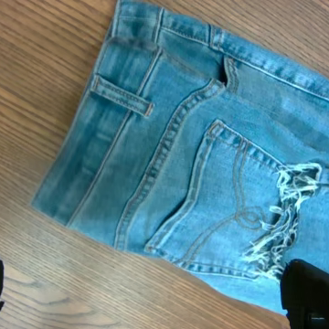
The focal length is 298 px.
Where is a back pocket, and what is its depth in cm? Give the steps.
Pixel: (217, 210)
Edges: (207, 273), (263, 149)
Size in the image = √((263 − 207)² + (273 − 149)²) = 136 px
Physical size ≈ 13.5 cm
Depth = focal length × physical size / size in the image = 298 × 13.5 / 136 = 29.6 cm
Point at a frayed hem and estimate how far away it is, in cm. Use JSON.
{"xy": [280, 219], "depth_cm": 29.5}
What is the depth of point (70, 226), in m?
0.30
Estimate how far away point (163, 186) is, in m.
0.28
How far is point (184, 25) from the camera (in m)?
0.26
